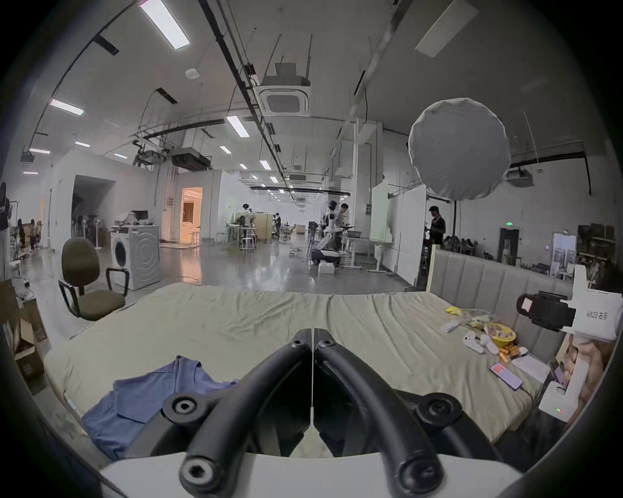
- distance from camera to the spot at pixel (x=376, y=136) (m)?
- about 5.81m
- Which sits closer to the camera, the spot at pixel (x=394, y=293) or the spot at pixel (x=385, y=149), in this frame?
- the spot at pixel (x=394, y=293)
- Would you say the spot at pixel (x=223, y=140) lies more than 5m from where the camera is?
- yes
